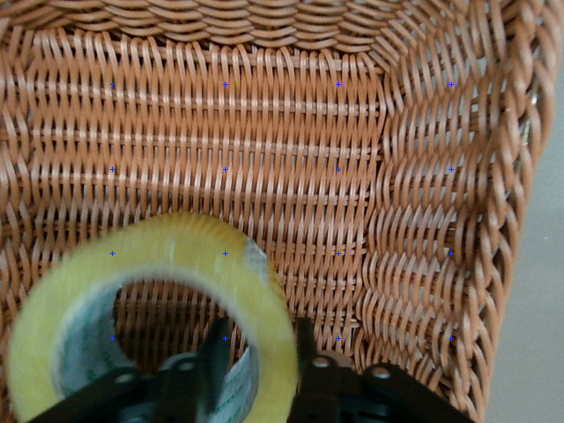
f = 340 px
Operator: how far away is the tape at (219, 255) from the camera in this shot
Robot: 12.5 cm.
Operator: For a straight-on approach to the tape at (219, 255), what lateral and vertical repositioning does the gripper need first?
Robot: Left: 1.3 cm / up: 4.9 cm.
